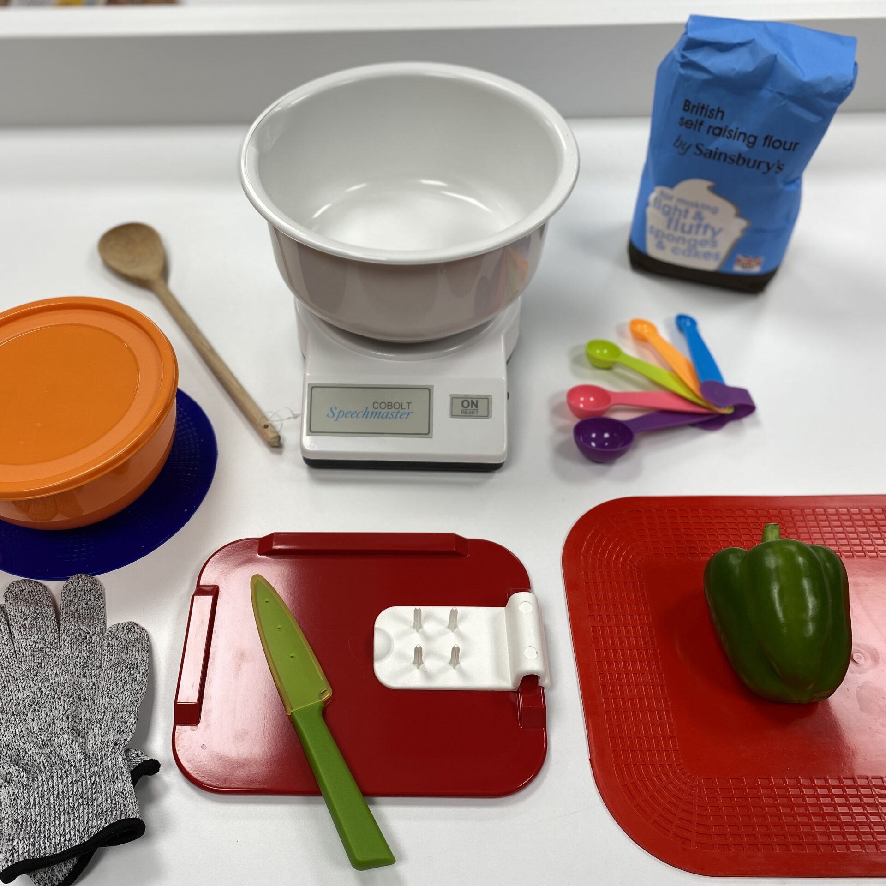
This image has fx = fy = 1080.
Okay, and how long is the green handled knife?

approximately 7.3 inches

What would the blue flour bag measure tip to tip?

approximately 7.5 inches

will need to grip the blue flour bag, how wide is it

approximately 4.4 inches

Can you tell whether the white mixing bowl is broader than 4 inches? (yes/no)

yes

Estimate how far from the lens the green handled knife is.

approximately 24.8 inches

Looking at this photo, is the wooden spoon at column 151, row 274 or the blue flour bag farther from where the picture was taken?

the wooden spoon

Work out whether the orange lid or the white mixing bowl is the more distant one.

the white mixing bowl

